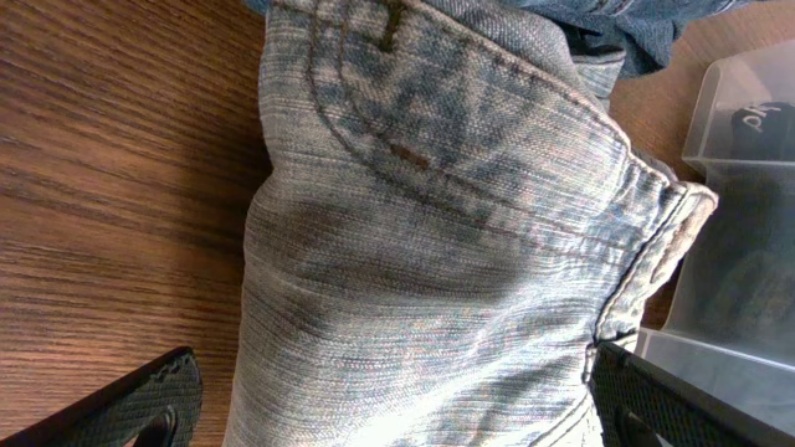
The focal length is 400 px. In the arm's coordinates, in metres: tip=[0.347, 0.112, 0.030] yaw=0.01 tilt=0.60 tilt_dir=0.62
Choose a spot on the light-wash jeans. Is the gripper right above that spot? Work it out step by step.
Light-wash jeans: at (470, 231)
Where the gripper would land: (389, 362)
Gap right in the picture ≈ 0.016 m
Gap up in the picture ≈ 0.032 m
Picture right, in the arm's axes = (cos(yaw), sin(yaw)) = (cos(0.01), sin(0.01)) = (1.000, 0.010)
Picture up, in the arm's axes = (-sin(yaw), cos(yaw)) = (-0.010, 1.000)
Move = gap right · picture right + gap up · picture up = 0.016 · (1.000, 0.010) + 0.032 · (-0.010, 1.000) = (0.016, 0.032) m
New position = tip + move = (0.347, 0.112) + (0.016, 0.032) = (0.363, 0.144) m
Length of the move = √(0.016² + 0.032²) = 0.036 m
Lined up (within 0.02 m)? 0.036 ≥ 0.02, so no
